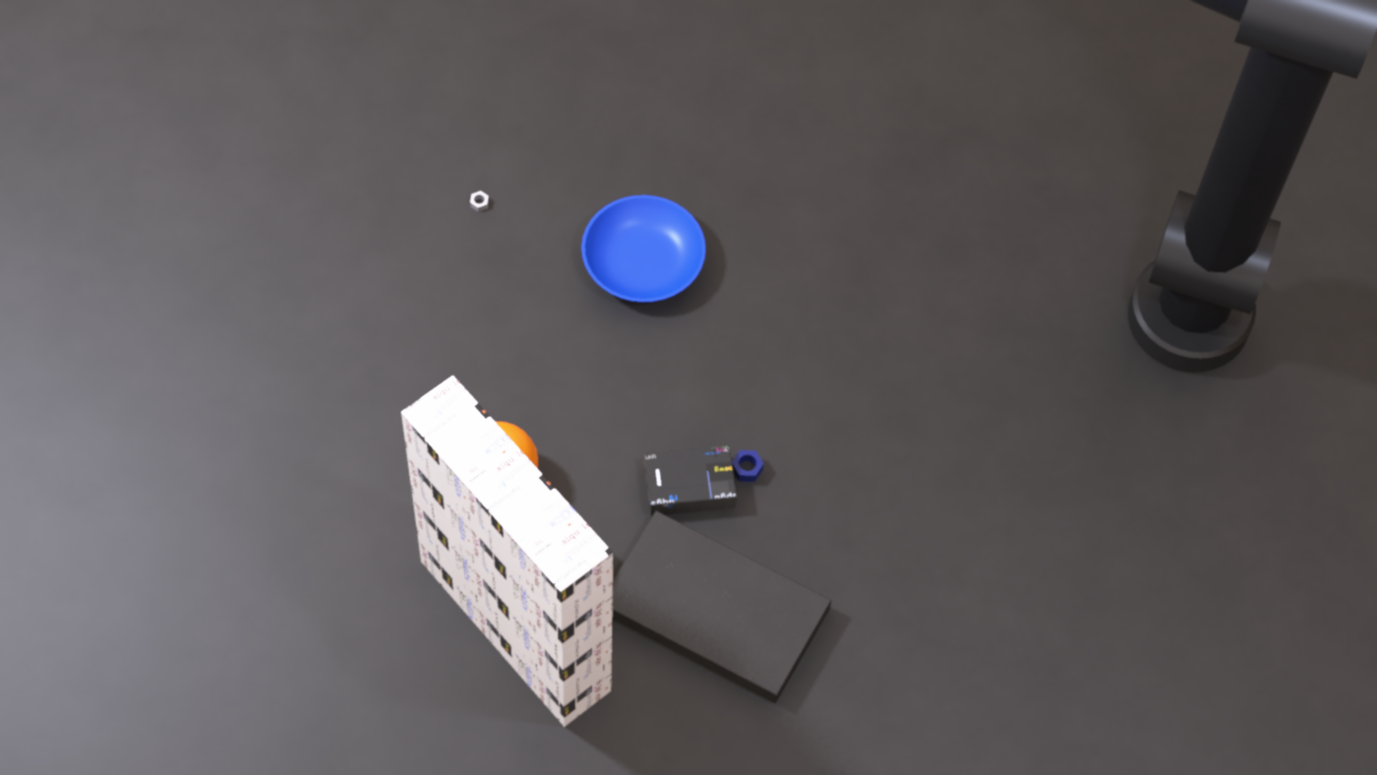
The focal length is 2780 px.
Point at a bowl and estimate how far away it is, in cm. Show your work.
Position in the image: (643, 248)
Edge pixels: (582, 248), (704, 248)
Size in the image = 704 - 582 = 122 px
Physical size ≈ 11.6 cm
Depth = focal length · physical size / size in the image = 2780 · 11.6 / 122 = 264.3 cm
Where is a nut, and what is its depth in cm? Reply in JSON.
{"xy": [750, 458], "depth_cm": 256.4}
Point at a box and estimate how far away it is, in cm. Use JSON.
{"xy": [510, 550], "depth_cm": 223.1}
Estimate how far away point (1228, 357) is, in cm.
261.8
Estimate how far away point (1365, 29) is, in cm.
207.8
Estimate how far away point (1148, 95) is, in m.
2.775
